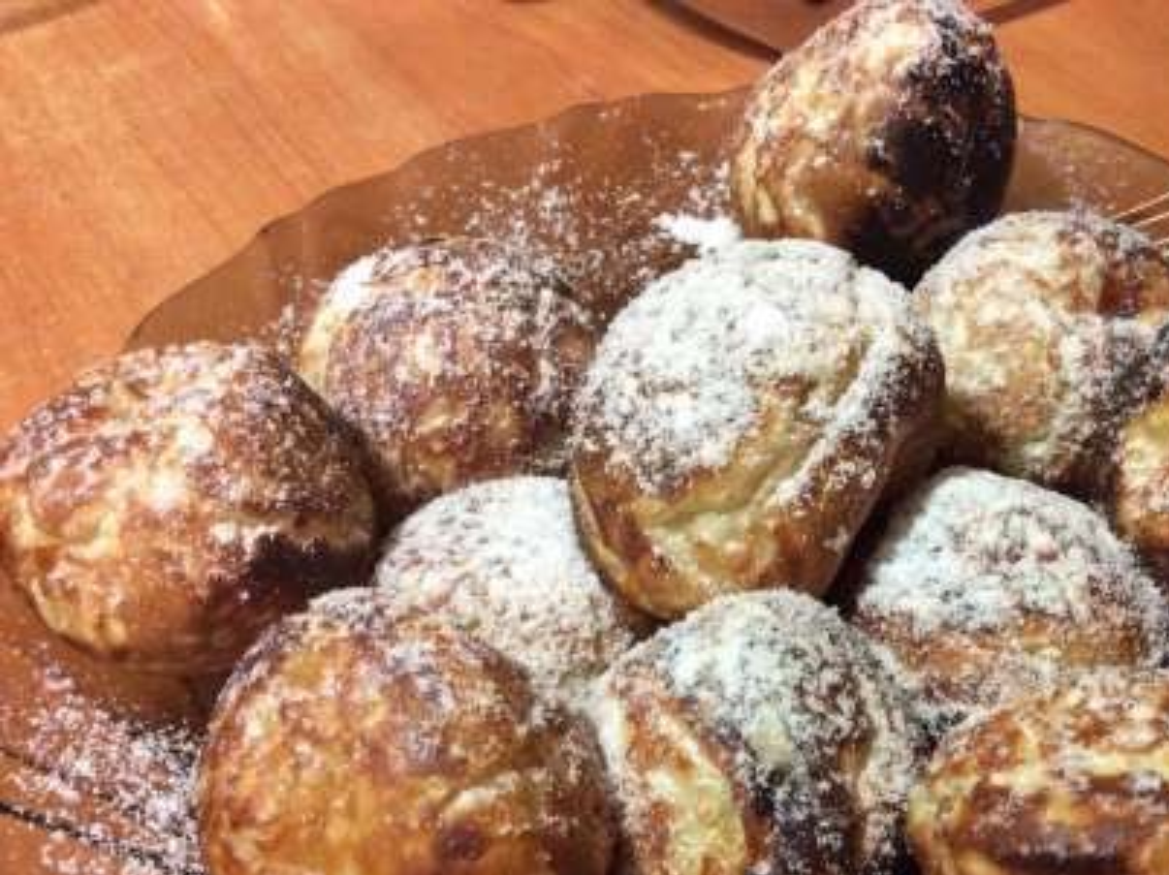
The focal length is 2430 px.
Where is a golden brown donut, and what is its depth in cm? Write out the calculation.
Pixel: (748, 422)
Opposite edges: (603, 574), (888, 280)
Apparent span = √((888 − 603)² + (574 − 280)²) = 409 px
Real span ≈ 4.6 cm
Distance = focal length × real span / apparent span = 2430 × 4.6 / 409 = 27.3 cm
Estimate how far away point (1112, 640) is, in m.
0.28
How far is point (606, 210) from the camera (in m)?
0.36
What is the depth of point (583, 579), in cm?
28.4
